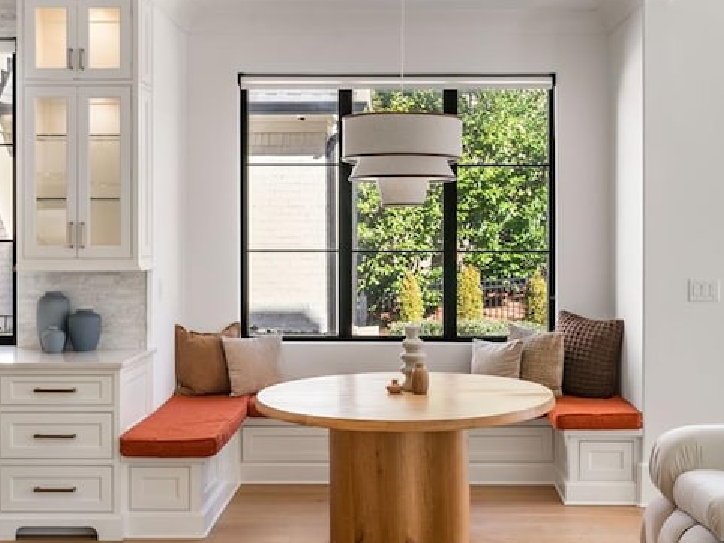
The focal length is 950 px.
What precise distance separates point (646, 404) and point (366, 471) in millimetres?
1686

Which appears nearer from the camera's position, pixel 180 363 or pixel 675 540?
pixel 675 540

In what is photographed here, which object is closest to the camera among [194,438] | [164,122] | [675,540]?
[675,540]

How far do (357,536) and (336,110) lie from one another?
2.73 metres

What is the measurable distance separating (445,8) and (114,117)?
6.68 ft

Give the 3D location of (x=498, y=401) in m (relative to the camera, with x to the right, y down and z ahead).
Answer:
(0.58, 0.55, 4.00)

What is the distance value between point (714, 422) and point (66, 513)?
10.8 ft

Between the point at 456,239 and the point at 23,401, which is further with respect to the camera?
the point at 456,239

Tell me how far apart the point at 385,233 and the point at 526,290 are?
93 centimetres

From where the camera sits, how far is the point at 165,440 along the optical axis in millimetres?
4367

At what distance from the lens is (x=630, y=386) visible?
514 cm

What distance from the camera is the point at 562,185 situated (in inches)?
221

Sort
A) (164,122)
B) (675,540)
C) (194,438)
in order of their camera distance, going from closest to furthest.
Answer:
1. (675,540)
2. (194,438)
3. (164,122)

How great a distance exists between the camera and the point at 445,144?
3.60m

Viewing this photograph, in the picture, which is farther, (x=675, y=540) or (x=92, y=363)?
(x=92, y=363)

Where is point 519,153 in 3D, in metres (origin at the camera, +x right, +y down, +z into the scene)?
(0.96, -0.72, 5.77)

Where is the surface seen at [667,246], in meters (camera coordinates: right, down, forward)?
(1.60, -0.13, 4.92)

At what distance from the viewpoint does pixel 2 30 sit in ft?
16.8

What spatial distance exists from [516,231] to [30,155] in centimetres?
279

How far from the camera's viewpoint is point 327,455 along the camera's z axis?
5.44m

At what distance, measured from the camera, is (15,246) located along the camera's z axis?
206 inches

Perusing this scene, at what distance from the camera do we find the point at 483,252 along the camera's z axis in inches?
228

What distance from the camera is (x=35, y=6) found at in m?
4.75
